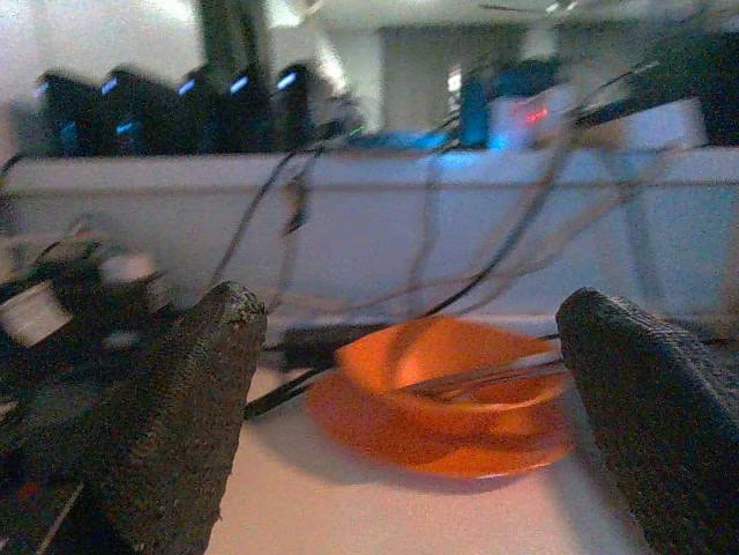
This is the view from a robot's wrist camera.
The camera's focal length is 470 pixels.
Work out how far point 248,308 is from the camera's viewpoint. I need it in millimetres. 93 mm
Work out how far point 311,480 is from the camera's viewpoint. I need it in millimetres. 350 mm
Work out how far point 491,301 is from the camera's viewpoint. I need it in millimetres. 572 mm
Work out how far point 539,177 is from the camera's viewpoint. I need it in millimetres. 519 mm
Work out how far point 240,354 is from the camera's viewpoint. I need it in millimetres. 87 mm
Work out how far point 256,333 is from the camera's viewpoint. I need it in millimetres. 95 mm
